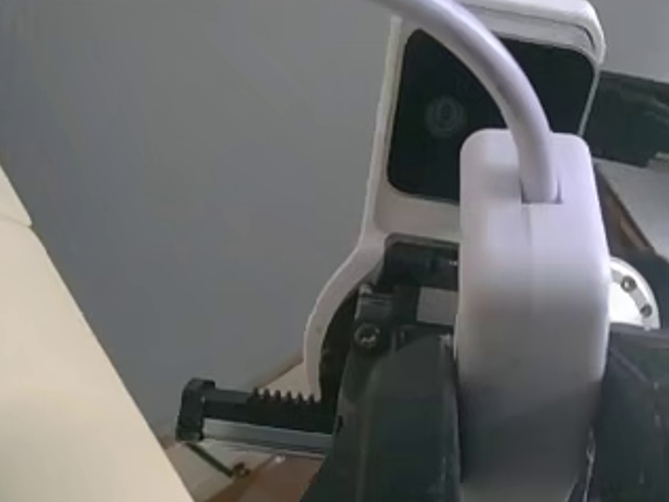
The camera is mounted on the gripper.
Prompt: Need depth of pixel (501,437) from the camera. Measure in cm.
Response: Seen from the camera, pixel (501,437) lies at a depth of 8.9 cm.

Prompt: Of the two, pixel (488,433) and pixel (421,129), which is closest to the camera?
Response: Of pixel (488,433) and pixel (421,129), the lower depth value goes to pixel (488,433).

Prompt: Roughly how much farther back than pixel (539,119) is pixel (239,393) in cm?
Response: Pixel (239,393) is more remote from the camera than pixel (539,119) by 10.9 cm.

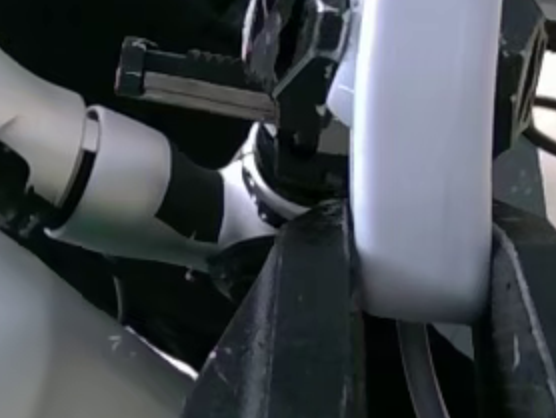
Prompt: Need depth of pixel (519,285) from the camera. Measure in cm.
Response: Seen from the camera, pixel (519,285) lies at a depth of 7.0 cm.

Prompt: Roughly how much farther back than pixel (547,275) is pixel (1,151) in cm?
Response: Pixel (1,151) is more remote from the camera than pixel (547,275) by 25.9 cm.

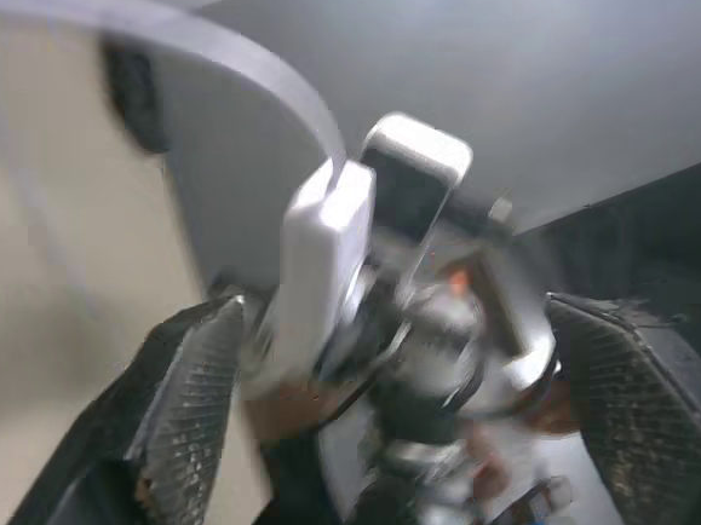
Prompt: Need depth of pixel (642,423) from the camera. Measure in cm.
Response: Seen from the camera, pixel (642,423) lies at a depth of 6.9 cm.

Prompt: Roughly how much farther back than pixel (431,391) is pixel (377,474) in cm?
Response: Pixel (377,474) is more remote from the camera than pixel (431,391) by 5.6 cm.

